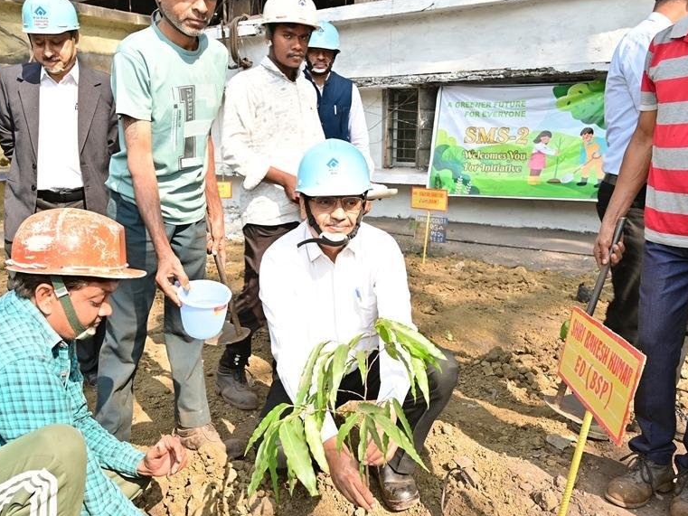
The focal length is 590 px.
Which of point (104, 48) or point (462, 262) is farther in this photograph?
point (104, 48)

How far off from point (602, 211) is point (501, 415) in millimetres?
1259

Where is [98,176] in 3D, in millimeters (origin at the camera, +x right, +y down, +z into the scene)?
(-1329, -440, 3185)

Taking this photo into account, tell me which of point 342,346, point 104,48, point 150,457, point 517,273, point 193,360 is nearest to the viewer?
point 342,346

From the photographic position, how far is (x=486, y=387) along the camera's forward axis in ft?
11.2

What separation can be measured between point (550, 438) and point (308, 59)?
96.2 inches

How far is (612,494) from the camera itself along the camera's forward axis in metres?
2.32

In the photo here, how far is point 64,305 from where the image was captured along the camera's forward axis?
1756 mm

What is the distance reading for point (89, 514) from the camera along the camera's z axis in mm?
1850

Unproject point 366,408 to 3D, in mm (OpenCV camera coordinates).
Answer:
(58, 385, 1522)

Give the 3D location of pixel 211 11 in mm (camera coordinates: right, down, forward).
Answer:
(-536, -994, 2386)

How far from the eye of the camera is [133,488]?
2.20 metres

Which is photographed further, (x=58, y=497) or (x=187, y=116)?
(x=187, y=116)

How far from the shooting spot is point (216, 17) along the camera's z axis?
32.0 feet

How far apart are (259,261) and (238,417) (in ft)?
2.75

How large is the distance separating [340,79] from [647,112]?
1.64m

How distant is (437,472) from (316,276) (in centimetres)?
99

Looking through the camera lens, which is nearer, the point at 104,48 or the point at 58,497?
the point at 58,497

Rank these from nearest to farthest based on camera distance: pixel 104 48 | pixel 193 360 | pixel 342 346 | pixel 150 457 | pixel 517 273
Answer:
1. pixel 342 346
2. pixel 150 457
3. pixel 193 360
4. pixel 517 273
5. pixel 104 48

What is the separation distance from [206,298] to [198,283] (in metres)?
0.08

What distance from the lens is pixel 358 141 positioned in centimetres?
345

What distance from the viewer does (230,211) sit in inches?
340

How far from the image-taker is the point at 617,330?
113 inches
